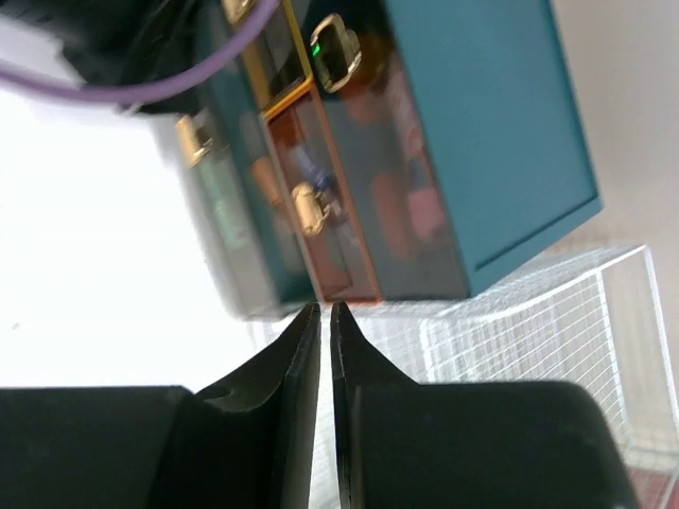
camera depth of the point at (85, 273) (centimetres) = 32.6
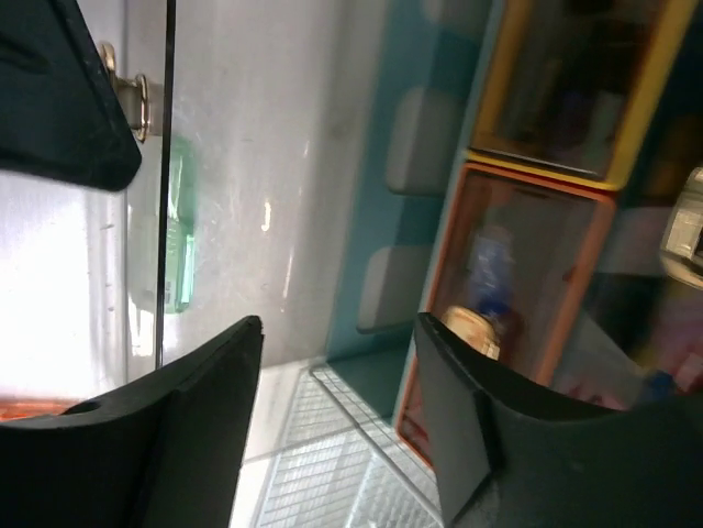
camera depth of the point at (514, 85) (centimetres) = 19.7
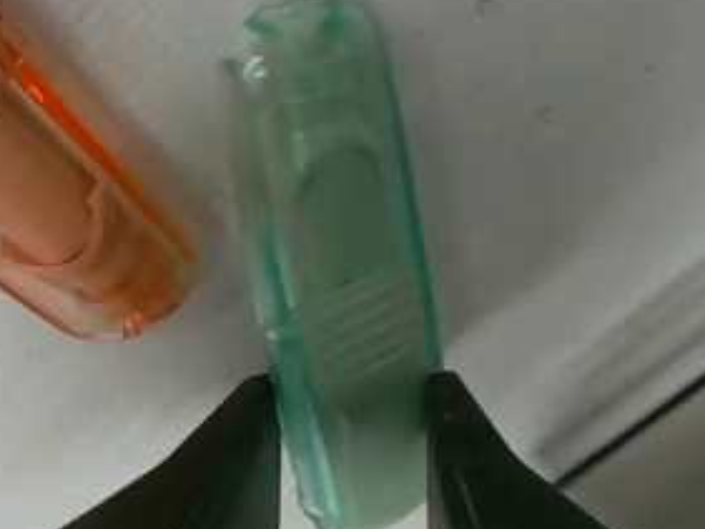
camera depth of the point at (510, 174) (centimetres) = 14.3
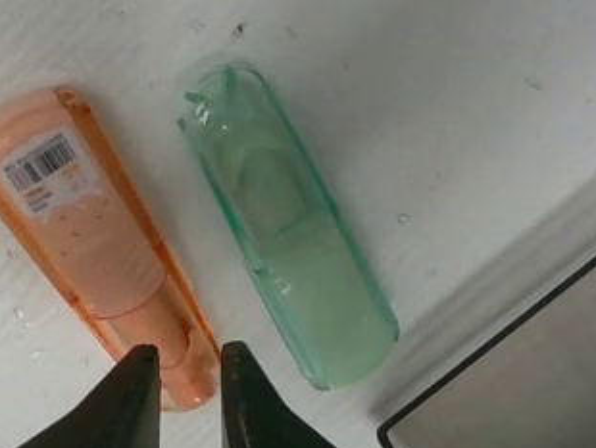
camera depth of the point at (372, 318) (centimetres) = 20.0
